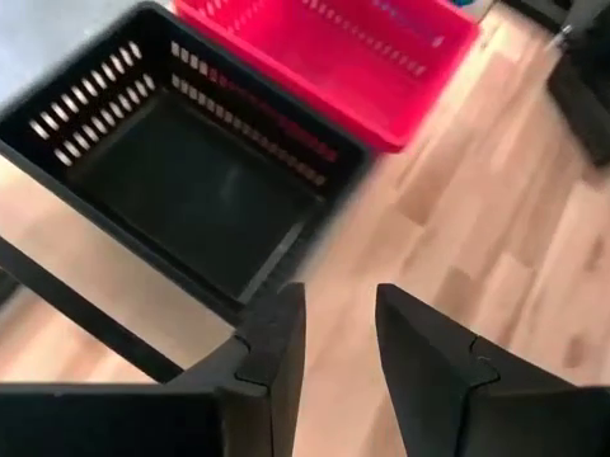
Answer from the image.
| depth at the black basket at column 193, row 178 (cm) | 24.9 |
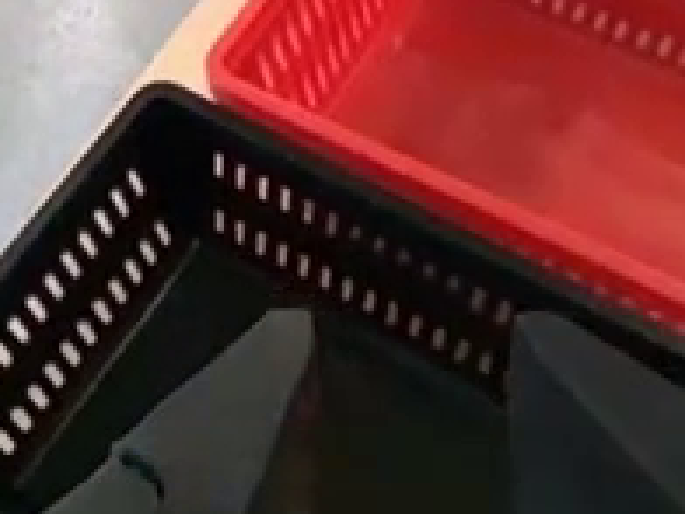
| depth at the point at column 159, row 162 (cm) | 30.3 |
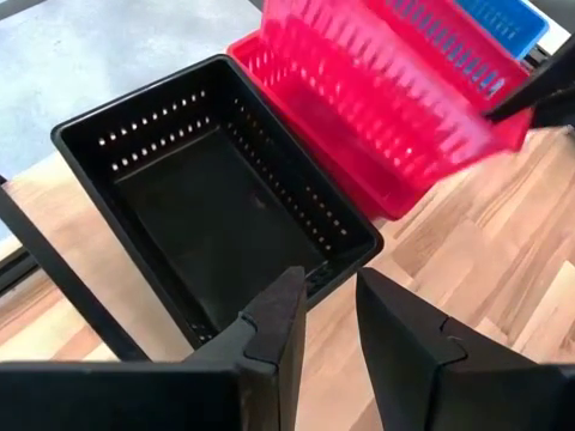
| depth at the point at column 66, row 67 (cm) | 147.1 |
